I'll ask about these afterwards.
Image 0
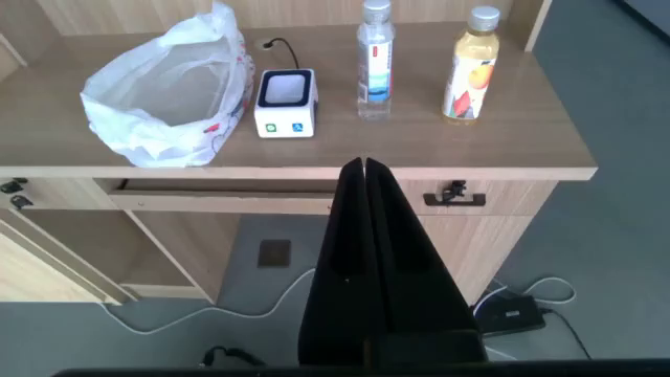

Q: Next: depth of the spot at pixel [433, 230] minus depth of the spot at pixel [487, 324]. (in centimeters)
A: -41.1
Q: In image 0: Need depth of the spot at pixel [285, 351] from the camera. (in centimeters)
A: 93.8
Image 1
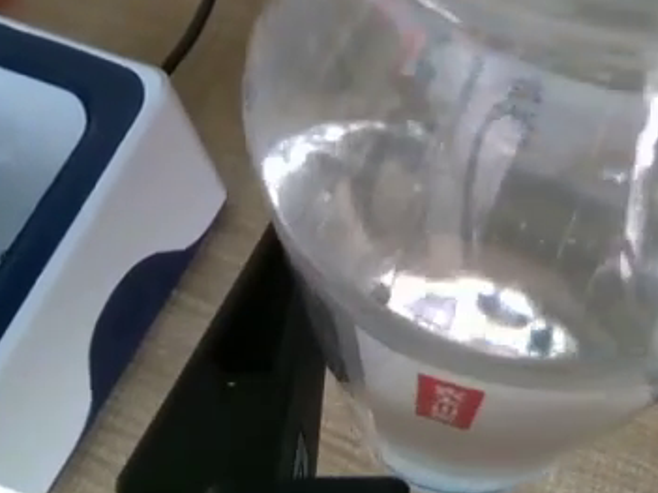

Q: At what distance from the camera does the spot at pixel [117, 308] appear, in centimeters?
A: 19.4
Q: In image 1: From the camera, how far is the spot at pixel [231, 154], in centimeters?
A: 24.6
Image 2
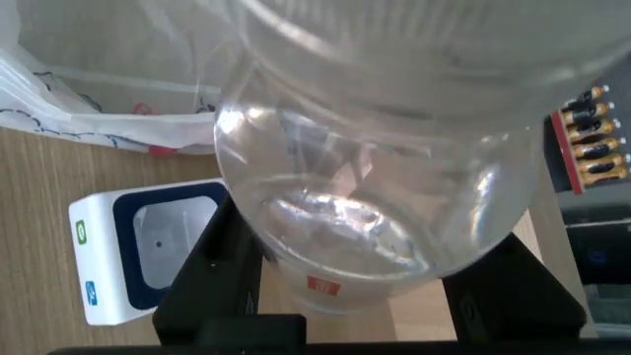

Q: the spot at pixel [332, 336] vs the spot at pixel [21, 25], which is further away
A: spot at pixel [332, 336]
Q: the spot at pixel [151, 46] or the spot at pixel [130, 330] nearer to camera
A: spot at pixel [130, 330]
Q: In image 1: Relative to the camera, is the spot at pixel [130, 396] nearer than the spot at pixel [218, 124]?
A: yes
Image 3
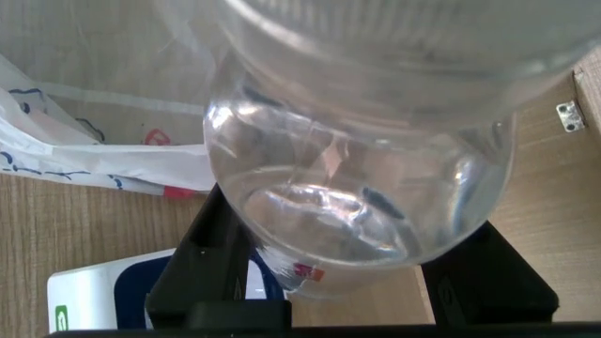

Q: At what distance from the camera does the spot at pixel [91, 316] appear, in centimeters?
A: 17.2
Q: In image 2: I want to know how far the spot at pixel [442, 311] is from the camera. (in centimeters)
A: 38.8
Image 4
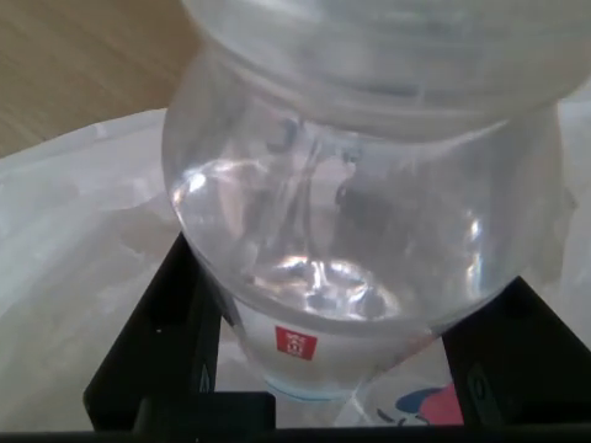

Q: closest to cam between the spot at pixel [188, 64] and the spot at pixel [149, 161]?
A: spot at pixel [149, 161]
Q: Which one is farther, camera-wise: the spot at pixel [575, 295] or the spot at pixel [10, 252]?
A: spot at pixel [575, 295]
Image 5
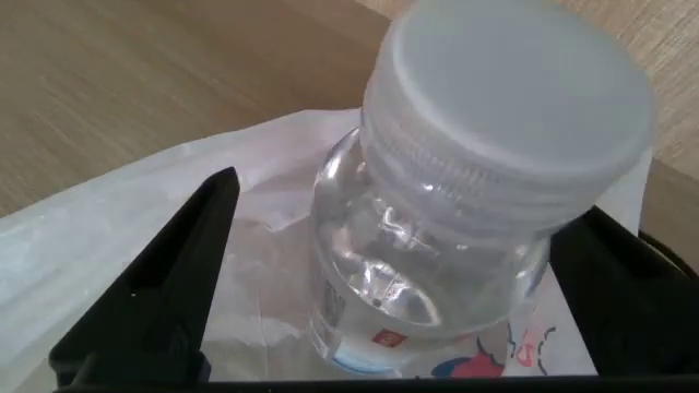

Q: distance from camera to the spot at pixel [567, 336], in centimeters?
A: 20.7
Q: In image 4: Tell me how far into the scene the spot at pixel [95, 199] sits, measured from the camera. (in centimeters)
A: 19.8
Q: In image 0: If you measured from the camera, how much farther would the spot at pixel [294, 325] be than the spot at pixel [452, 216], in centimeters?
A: 33.5
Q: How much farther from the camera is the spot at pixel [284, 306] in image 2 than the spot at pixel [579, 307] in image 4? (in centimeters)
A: 15.3
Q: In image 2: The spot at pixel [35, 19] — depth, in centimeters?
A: 24.9
